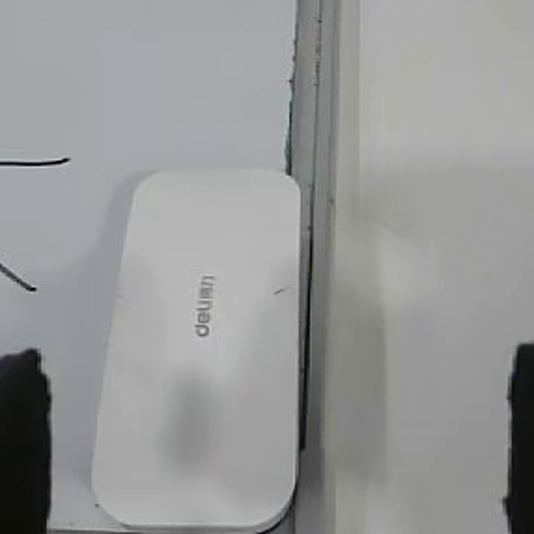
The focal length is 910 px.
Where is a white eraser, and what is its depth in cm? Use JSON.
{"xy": [200, 344], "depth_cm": 27.7}
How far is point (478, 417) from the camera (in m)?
0.299
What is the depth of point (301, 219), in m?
0.315
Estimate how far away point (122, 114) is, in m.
0.371
